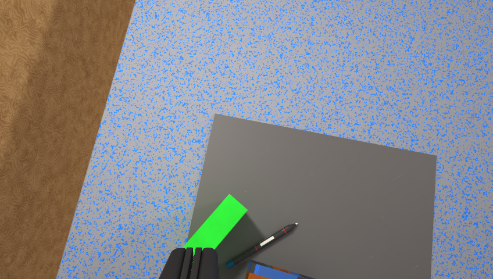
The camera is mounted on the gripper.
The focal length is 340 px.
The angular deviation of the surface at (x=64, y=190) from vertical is 0 degrees.
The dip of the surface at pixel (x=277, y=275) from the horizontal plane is 0 degrees.
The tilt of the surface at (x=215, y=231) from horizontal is 0 degrees.
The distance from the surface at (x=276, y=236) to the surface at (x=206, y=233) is 0.123m.
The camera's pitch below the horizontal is 76 degrees.
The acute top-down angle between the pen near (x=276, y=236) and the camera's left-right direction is 30 degrees.
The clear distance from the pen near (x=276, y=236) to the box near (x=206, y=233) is 0.026m.
